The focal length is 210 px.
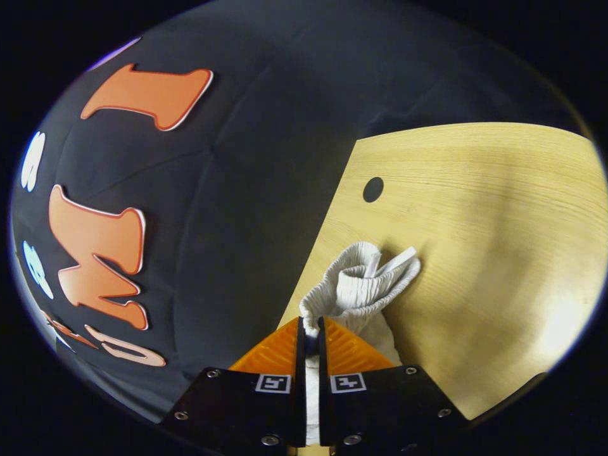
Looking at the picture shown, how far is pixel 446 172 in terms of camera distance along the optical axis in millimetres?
212

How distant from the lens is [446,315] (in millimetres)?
156

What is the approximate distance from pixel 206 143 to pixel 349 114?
1.090 ft

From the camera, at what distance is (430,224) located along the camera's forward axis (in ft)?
0.719

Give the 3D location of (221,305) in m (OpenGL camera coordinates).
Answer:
(-0.198, -0.208, -0.421)

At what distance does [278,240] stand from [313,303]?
0.290 meters

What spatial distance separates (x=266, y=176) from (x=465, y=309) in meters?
0.396

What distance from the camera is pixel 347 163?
1.489 ft

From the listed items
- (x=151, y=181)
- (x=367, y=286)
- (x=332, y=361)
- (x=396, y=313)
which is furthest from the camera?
(x=151, y=181)

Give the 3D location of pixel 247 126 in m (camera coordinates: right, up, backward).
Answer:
(-0.108, 0.220, -0.333)

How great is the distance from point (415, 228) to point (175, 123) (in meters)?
0.446

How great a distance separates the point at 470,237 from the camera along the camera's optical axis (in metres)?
0.162

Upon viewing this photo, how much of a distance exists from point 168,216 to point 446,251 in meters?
0.440

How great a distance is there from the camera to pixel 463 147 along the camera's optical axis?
0.186 metres

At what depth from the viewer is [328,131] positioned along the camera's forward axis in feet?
1.329

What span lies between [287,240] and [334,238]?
103 millimetres

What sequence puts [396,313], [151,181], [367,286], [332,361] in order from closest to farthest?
[332,361] < [367,286] < [396,313] < [151,181]

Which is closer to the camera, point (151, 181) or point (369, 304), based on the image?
point (369, 304)

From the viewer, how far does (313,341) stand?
0.350 feet

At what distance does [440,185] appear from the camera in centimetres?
21.8

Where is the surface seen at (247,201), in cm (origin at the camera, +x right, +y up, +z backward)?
(-10.9, 6.0, -38.0)

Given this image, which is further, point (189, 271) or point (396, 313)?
point (189, 271)

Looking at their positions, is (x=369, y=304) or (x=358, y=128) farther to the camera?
(x=358, y=128)
